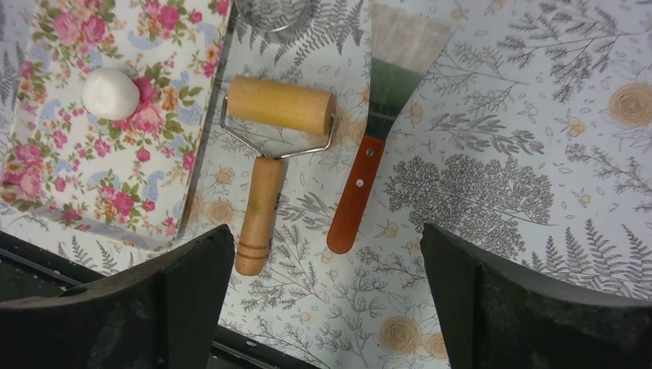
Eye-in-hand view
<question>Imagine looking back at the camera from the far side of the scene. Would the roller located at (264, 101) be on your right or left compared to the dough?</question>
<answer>left</answer>
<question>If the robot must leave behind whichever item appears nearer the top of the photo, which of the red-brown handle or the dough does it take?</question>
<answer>the red-brown handle</answer>
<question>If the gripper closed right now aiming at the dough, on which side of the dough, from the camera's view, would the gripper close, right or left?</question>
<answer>right</answer>
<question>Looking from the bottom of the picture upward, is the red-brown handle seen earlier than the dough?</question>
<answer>yes</answer>
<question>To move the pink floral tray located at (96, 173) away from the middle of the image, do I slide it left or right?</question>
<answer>left</answer>
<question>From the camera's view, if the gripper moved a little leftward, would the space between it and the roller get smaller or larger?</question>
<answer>smaller</answer>
